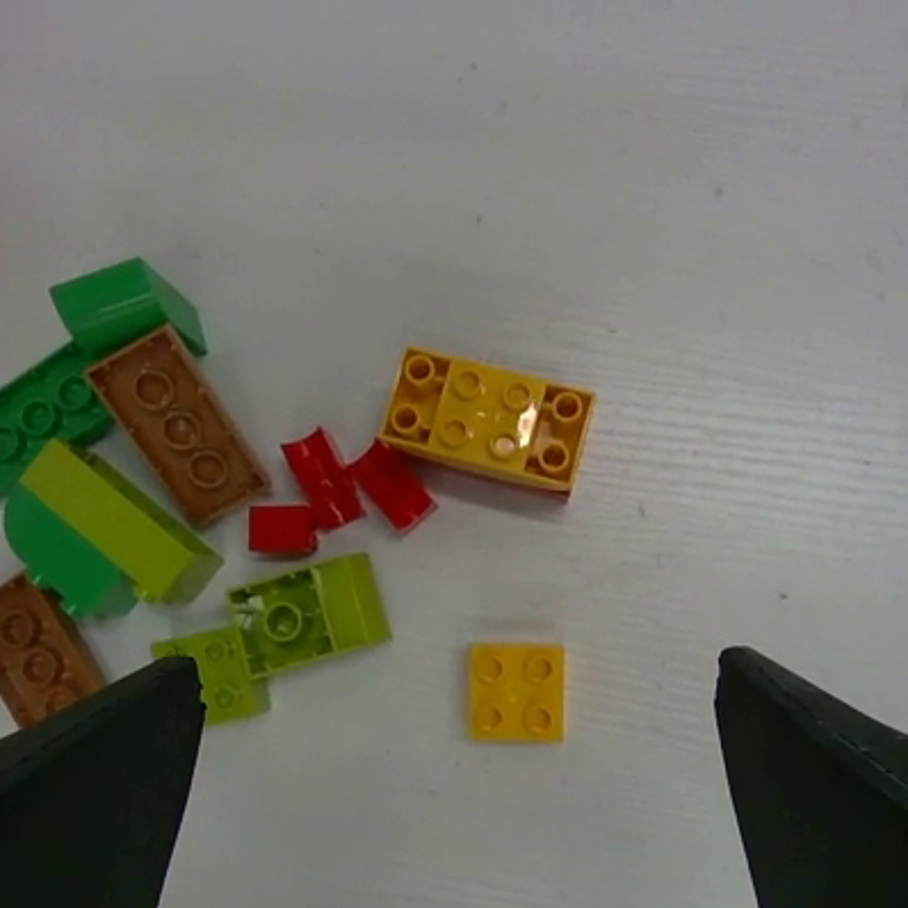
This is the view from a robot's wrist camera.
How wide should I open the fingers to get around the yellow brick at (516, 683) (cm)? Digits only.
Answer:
3.1
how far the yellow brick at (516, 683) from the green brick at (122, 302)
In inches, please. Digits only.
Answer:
7.0
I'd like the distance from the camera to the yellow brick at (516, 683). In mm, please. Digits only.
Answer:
296
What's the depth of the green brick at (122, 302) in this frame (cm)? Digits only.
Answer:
28.8
